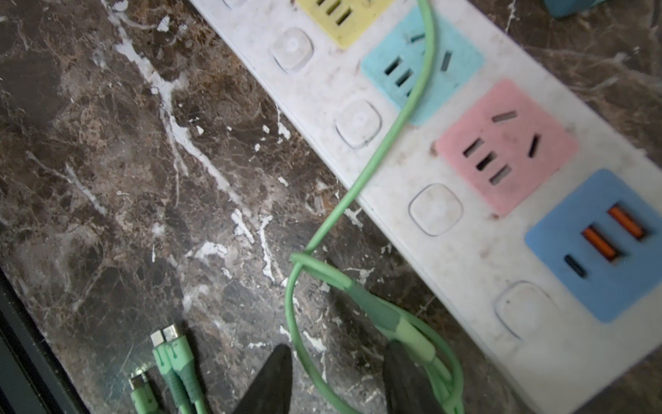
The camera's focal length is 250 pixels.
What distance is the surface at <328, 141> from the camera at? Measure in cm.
about 10.1 cm
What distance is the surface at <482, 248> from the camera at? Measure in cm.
about 8.5 cm
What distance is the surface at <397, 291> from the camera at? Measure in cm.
about 11.9 cm
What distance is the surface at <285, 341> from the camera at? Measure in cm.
about 12.8 cm
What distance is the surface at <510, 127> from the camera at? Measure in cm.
about 8.7 cm
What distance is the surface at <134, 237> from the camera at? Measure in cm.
about 15.5 cm
